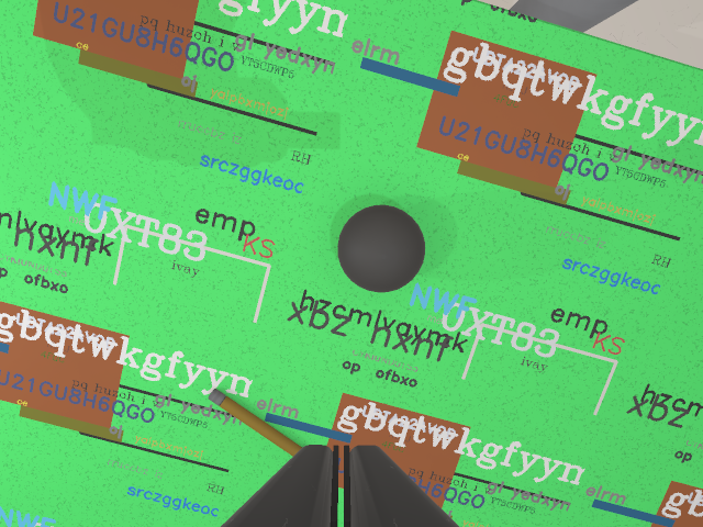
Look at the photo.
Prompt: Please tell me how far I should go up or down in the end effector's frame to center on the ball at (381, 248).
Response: Up 0.003 meters

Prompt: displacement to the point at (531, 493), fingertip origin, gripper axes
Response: Right 0.171 meters, down 0.233 meters, forward 0.321 meters

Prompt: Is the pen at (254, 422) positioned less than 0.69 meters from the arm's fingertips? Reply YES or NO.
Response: YES

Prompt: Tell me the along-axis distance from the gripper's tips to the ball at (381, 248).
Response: 0.255 meters

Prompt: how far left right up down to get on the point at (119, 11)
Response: Left 0.171 meters, up 0.177 meters

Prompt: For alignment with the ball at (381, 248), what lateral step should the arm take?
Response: Right 0.027 meters

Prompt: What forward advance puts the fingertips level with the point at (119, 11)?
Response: 0.324 meters

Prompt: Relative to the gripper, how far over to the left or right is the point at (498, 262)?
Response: Right 0.129 meters

